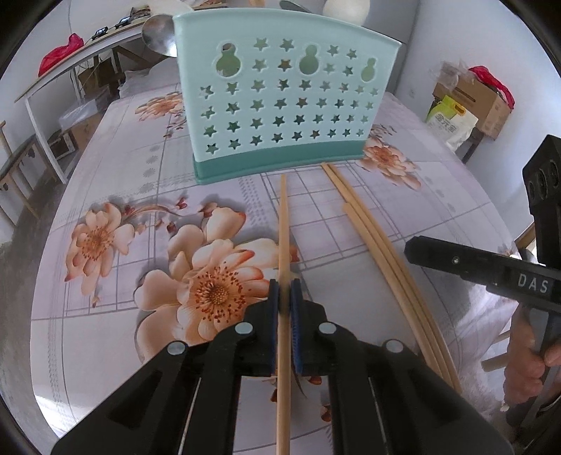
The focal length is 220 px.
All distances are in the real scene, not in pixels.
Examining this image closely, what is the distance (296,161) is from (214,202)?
0.086 metres

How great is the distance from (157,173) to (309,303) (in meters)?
0.184

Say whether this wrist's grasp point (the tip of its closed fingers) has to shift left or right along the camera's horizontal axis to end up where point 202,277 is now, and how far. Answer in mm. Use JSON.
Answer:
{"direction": "left", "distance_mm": 49}

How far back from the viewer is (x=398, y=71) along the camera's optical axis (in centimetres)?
125.0

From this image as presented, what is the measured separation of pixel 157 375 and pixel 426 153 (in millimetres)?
394

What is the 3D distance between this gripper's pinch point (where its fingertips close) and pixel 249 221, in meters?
0.056

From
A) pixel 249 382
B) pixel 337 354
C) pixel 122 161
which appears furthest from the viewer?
pixel 122 161

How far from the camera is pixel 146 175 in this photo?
0.177m

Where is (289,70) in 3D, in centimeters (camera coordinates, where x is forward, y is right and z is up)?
(11.9, 0.6, 11.6)

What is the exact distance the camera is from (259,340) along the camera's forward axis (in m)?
0.075

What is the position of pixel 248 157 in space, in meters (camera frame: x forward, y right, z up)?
(0.172, -0.028, 0.066)

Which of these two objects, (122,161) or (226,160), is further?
(122,161)

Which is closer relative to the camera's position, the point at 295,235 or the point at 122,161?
the point at 295,235

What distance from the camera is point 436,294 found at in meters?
0.134

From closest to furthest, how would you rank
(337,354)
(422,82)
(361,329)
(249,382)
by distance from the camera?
(337,354)
(249,382)
(361,329)
(422,82)

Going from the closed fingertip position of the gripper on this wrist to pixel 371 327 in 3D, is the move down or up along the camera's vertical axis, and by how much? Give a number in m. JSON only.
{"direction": "down", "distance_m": 0.023}

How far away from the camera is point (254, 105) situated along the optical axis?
136mm

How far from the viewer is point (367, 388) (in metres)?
0.048

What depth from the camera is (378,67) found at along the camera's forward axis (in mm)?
129

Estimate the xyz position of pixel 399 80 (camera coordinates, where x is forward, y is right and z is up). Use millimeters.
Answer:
(1332, 1059, 1384)

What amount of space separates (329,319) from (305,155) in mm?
145

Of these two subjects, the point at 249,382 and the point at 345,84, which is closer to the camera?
the point at 249,382

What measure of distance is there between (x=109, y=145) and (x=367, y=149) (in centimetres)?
35.2

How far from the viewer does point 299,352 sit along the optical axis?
0.068m

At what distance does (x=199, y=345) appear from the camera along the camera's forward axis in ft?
0.239

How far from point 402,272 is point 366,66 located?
16.9cm

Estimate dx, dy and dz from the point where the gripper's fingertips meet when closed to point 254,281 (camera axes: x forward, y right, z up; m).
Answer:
(0.000, -0.016, 0.006)
